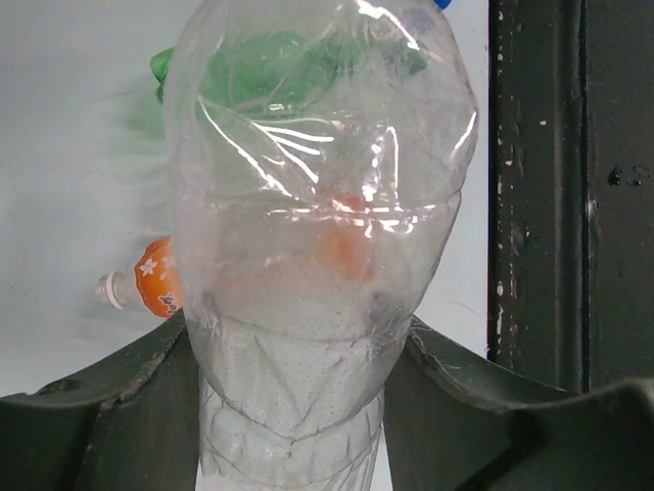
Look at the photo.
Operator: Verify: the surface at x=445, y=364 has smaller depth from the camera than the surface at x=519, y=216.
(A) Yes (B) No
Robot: A
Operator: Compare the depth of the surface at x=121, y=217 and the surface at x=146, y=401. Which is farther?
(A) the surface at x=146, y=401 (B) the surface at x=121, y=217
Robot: B
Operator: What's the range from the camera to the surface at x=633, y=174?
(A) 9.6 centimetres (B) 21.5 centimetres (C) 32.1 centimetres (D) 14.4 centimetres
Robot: C
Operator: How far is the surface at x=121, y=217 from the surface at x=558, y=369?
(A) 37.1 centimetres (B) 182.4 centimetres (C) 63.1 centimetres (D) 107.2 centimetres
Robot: A
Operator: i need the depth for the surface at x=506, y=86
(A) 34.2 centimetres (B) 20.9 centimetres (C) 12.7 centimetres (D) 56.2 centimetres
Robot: A
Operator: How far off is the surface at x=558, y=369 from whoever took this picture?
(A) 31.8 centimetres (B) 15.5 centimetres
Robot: A
